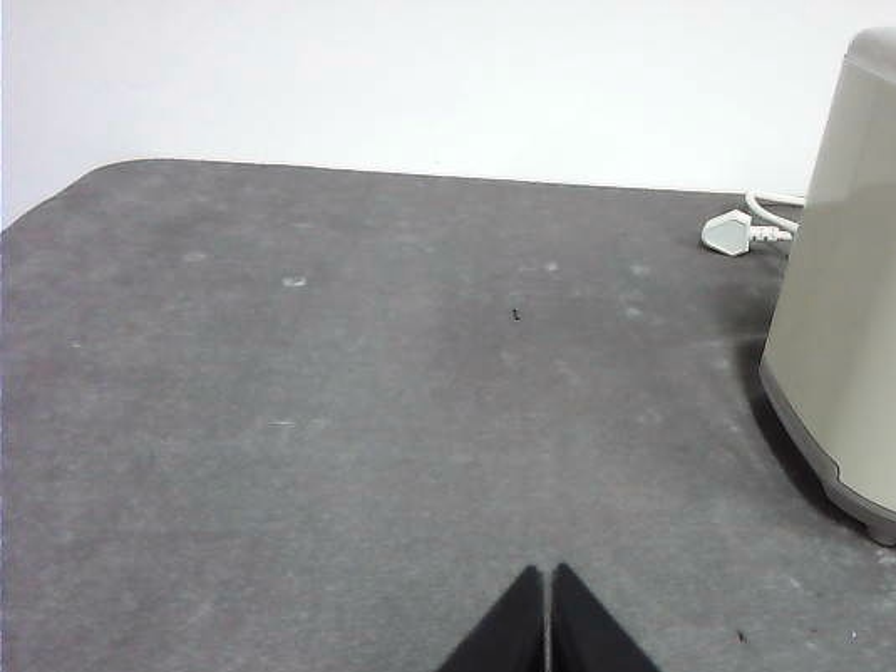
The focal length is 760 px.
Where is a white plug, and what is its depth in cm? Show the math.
Pixel: (731, 233)
Edges: (738, 210), (750, 248)
Apparent size = √((750 - 738)² + (248 - 210)²) = 40 px
Actual size ≈ 3.1 cm
Distance from the camera = focal length · actual size / apparent size = 760 · 3.1 / 40 = 58.9 cm
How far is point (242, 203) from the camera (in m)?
0.603
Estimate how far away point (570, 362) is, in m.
0.432
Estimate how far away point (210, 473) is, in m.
0.326
